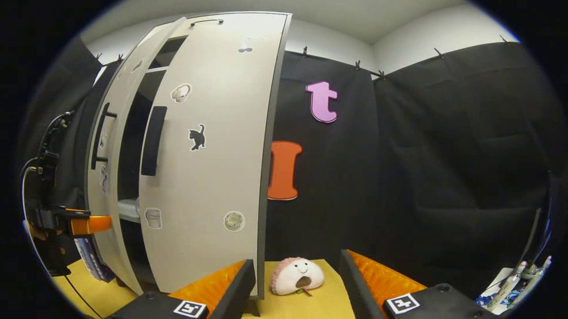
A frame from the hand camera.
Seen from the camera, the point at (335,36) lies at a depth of 1765 mm.
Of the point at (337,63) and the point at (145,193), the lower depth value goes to the point at (145,193).
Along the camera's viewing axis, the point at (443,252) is 560 mm out.
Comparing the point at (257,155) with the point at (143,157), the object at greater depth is the point at (257,155).
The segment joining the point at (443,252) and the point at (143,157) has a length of 1189 mm.
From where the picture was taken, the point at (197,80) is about 378 mm away.
